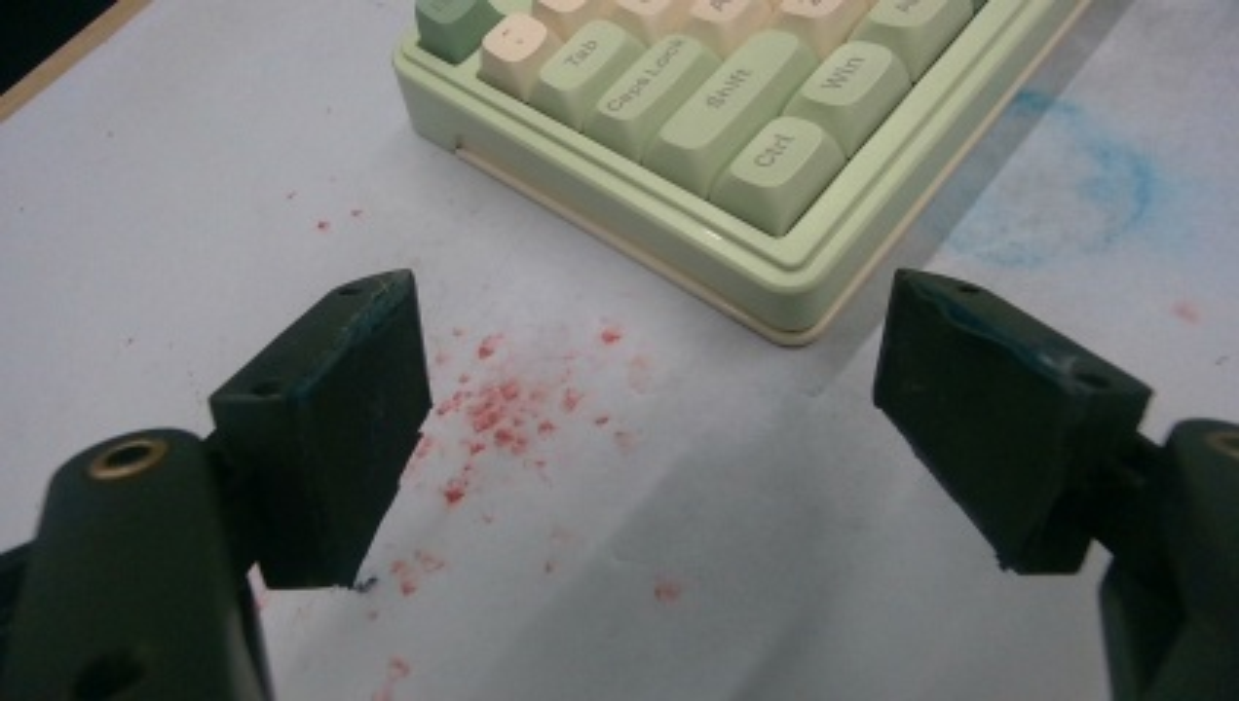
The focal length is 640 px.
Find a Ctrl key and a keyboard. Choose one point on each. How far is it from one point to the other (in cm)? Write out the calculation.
Ctrl key: at (790, 162), depth ≈ 12.1 cm
Keyboard: at (740, 132), depth ≈ 13.1 cm
Difference in the image plane ≈ 1.2 cm
Depth difference = 13.1 − 12.1 = 1.0 cm
Distance = √(difference in the image plane² + depth difference²) = √(1.2² + 1.0²) = 1.6 cm
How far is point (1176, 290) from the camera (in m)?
0.119
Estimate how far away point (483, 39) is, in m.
0.157
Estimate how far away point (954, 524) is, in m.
0.111
